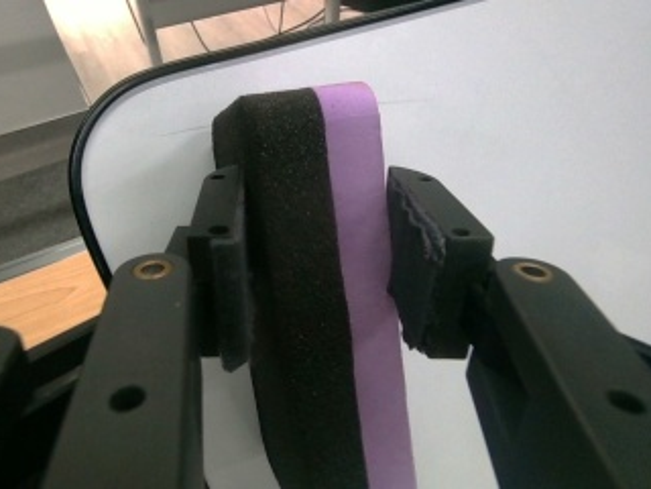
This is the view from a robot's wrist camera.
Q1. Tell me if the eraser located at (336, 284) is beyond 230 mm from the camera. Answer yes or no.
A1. No.

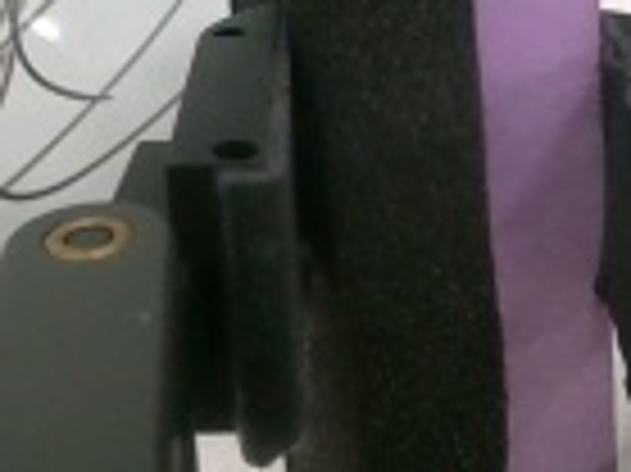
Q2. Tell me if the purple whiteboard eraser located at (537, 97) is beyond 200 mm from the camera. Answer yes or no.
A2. No.

